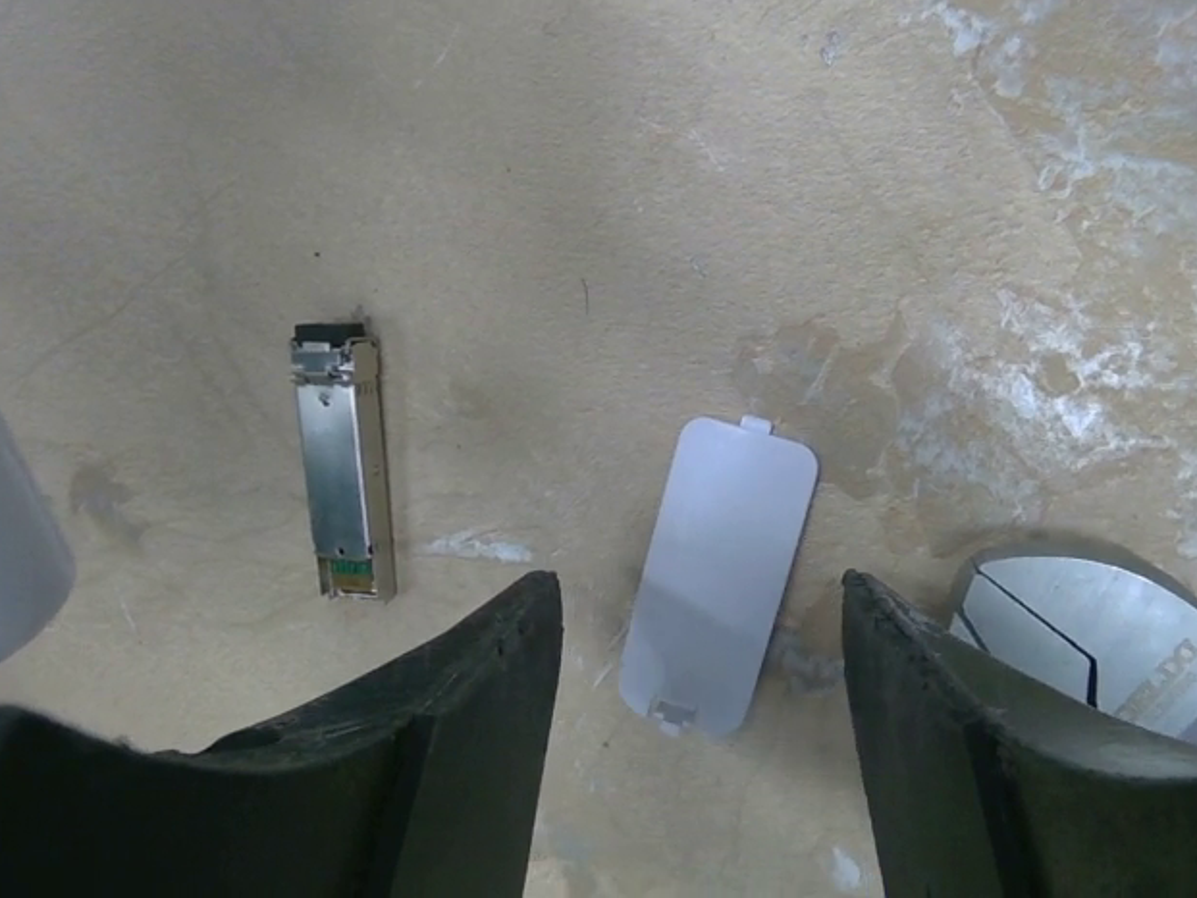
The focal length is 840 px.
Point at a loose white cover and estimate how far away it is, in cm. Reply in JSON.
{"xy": [721, 571], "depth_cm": 16.5}
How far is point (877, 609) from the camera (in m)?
0.119
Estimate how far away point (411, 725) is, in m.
0.077
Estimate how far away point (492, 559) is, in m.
0.177
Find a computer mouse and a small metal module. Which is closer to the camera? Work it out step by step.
Computer mouse: pixel (1093, 638), depth ≈ 14.4 cm
Small metal module: pixel (340, 459), depth ≈ 16.8 cm
Compare the depths: 14.4 < 16.8
Closer to the camera: computer mouse
